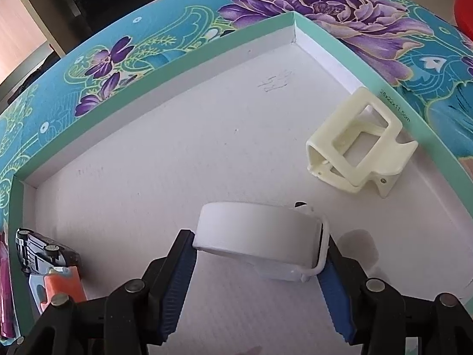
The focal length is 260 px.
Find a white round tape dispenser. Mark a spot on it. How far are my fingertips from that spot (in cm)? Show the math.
Where the fingertips would meet: pixel (253, 241), depth ≈ 12.9 cm
White round tape dispenser: pixel (259, 238), depth ≈ 8.6 cm
Ahead = object depth - fingertip depth = 8.6 - 12.9 = -4.3 cm
Right of the fingertips ≈ 0.2 cm
Down from the fingertips ≈ -1.3 cm
Straight-line distance = √(ahead² + right² + down²) = √((-4.3)² + 0.2² + (-1.3)²) = 4.5 cm
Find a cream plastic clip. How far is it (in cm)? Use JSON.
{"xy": [359, 149], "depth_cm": 15.0}
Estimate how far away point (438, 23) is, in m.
0.197
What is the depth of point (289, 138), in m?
0.163
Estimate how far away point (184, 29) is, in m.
0.243
